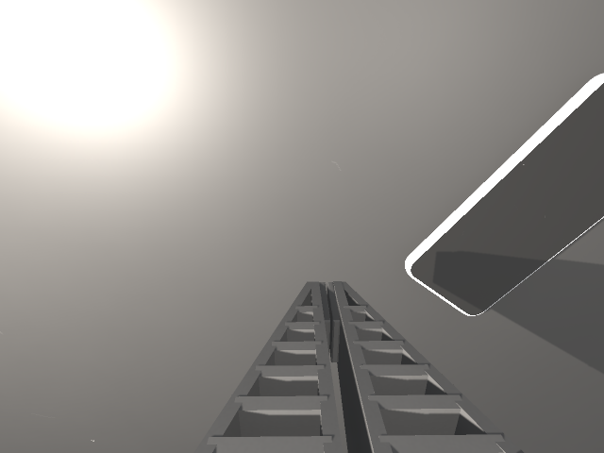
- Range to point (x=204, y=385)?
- 266 millimeters or so.
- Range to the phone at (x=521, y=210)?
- 190 millimeters or so.
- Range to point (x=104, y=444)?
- 301 millimeters or so.
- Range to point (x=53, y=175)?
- 186 millimeters or so.
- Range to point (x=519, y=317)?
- 237 millimeters or so.
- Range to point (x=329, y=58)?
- 160 millimeters or so.
